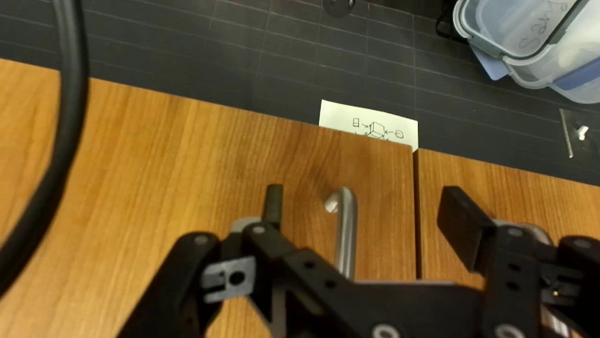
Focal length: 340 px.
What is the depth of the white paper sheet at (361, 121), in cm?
61.9
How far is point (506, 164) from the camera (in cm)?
64.5
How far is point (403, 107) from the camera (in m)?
0.642
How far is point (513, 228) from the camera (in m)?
0.122
